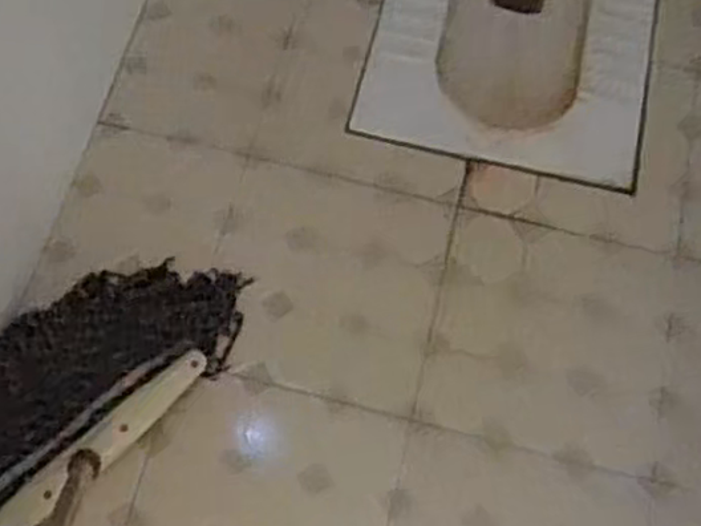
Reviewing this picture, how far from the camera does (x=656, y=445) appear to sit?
1.10 meters

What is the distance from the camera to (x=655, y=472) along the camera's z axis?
108.8cm

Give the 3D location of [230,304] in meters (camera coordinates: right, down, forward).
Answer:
(-0.153, 0.052, 1.158)

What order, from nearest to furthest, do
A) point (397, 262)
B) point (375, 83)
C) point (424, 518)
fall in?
point (424, 518) < point (397, 262) < point (375, 83)

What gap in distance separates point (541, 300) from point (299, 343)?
1.063ft

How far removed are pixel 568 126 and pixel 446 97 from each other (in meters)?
0.18

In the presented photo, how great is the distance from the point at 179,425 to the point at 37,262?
303 mm

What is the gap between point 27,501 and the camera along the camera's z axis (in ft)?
3.48

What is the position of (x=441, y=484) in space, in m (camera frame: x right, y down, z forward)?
(0.108, 0.261, 1.090)

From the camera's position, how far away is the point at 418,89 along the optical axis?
1305 mm

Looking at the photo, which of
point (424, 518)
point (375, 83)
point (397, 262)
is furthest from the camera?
point (375, 83)

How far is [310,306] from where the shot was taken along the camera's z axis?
46.56 inches

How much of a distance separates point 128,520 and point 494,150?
68.2 cm

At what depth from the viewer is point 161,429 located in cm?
109.5

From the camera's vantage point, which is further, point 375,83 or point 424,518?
point 375,83

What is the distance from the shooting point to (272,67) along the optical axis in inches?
52.36

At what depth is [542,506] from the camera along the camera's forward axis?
1.10 meters

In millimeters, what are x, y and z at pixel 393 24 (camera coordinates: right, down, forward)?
(65, -361, 1352)

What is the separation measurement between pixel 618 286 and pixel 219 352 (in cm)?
52.3

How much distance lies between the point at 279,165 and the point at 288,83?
15.1 centimetres

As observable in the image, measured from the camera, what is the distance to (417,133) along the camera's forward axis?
1263 millimetres

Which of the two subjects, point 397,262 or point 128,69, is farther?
point 128,69

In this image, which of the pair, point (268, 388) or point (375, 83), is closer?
point (268, 388)
